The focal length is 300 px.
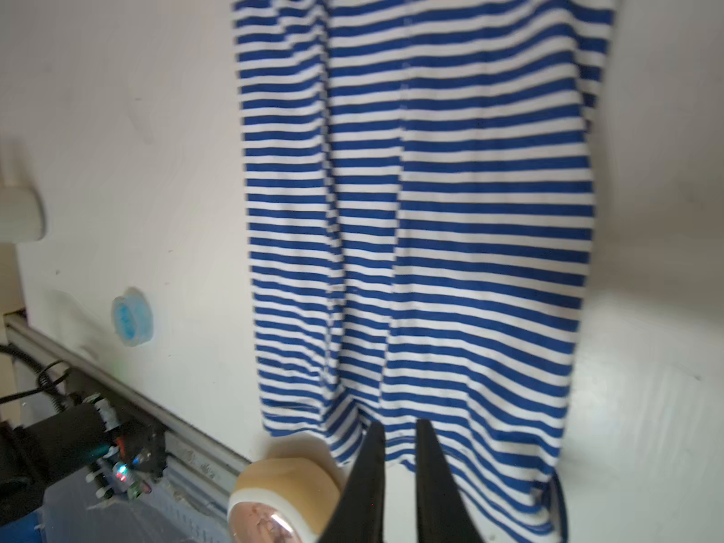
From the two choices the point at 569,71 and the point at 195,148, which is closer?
the point at 569,71

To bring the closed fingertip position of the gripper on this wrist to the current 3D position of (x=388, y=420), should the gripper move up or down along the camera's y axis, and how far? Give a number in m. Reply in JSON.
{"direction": "down", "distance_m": 0.042}

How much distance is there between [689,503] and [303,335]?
0.735 ft

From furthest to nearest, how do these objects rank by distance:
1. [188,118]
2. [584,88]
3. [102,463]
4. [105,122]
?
[102,463], [105,122], [188,118], [584,88]

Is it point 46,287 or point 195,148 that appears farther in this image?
point 46,287

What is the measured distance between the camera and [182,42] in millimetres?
240

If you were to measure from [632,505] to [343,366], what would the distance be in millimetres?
170

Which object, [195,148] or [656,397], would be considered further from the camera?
[195,148]

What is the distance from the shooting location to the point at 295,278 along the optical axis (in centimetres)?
21.7

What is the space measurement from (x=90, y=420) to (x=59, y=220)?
0.712 ft

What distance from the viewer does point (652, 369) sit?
0.124 metres

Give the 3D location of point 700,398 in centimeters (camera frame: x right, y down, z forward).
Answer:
(14.8, 5.2, 11.6)

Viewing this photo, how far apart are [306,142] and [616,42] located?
6.34 inches

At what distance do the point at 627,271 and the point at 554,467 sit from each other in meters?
0.099

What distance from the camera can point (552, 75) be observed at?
0.122 meters

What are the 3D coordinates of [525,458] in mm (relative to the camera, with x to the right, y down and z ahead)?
(83, 89, 147)

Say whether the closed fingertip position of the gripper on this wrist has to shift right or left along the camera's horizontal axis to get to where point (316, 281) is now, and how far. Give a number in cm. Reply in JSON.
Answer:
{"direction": "left", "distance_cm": 3.9}

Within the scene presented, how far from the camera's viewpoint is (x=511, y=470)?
0.149 meters

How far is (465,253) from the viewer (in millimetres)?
155

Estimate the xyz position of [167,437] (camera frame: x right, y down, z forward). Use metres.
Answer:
(-0.208, 0.169, 0.361)

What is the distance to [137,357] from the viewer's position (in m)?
0.367

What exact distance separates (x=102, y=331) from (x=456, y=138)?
45.2 cm

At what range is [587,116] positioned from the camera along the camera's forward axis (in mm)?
120

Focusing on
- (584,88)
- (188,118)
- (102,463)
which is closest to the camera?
(584,88)

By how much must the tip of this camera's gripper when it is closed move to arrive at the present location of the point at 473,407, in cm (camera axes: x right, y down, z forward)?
(5.3, 2.3, 7.0)

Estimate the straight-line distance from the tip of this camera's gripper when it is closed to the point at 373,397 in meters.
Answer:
0.113

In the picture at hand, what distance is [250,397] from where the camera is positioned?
0.902 feet
